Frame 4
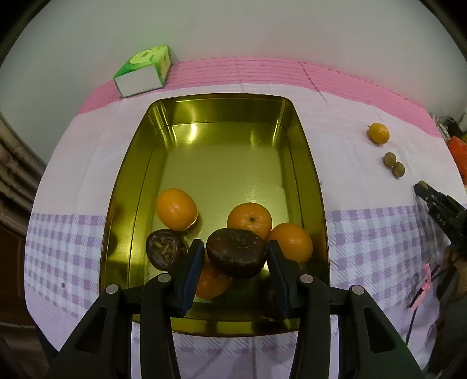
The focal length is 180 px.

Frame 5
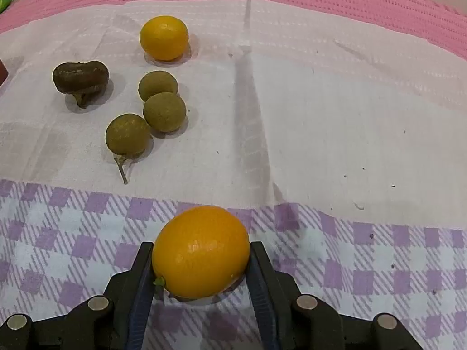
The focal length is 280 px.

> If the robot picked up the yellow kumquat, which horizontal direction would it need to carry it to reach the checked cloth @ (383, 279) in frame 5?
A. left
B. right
B
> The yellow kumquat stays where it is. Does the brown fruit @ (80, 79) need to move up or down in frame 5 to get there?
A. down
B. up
A
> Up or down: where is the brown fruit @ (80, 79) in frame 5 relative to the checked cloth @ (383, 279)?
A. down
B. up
B
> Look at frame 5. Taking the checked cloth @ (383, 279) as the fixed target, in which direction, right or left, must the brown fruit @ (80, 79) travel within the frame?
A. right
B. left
A
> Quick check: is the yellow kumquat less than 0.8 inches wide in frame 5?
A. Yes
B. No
B
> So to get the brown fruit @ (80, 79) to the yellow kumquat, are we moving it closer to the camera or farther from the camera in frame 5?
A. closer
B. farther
A
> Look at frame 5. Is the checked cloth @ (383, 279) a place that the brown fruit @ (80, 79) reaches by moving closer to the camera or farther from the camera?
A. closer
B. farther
A
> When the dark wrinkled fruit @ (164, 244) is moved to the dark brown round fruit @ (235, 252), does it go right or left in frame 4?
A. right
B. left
A
